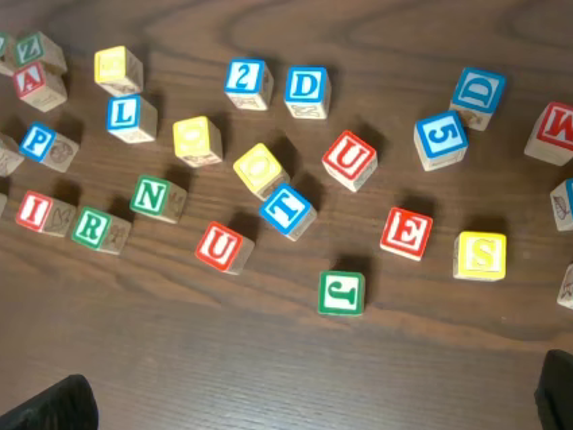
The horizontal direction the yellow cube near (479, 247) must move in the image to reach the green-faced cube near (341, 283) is left.
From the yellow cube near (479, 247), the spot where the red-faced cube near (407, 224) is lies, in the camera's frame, 4.5 cm left, 1.6 cm up and 1.2 cm forward.
